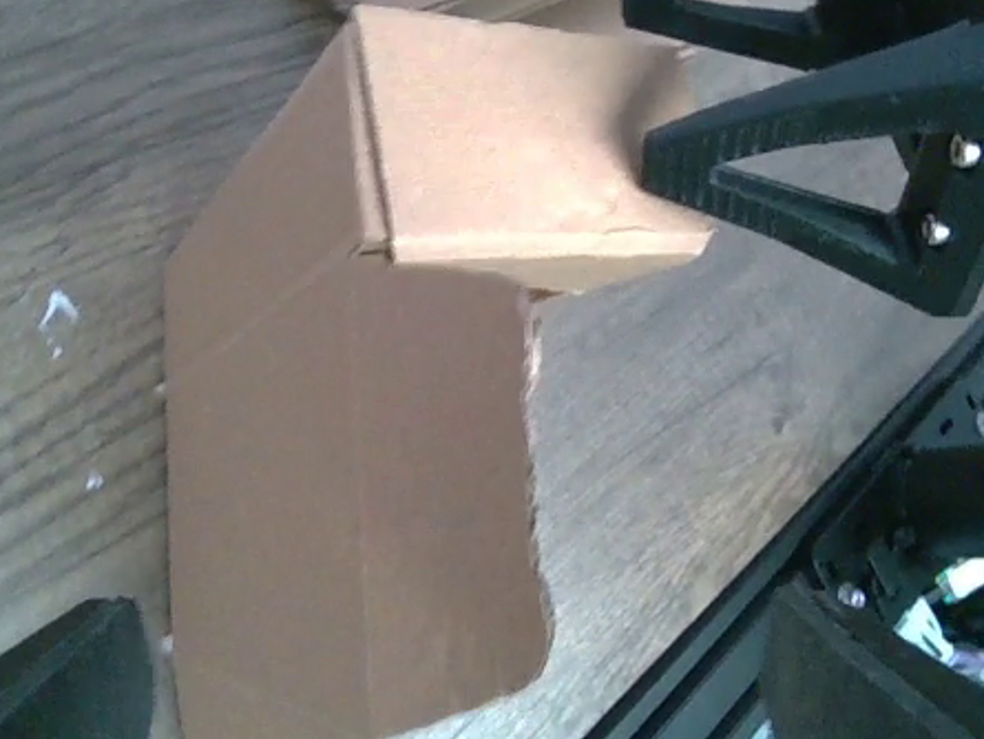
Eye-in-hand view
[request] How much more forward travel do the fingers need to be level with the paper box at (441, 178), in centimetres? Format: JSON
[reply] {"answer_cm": 10}
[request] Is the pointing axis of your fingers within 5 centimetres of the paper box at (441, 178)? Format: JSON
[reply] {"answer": true}
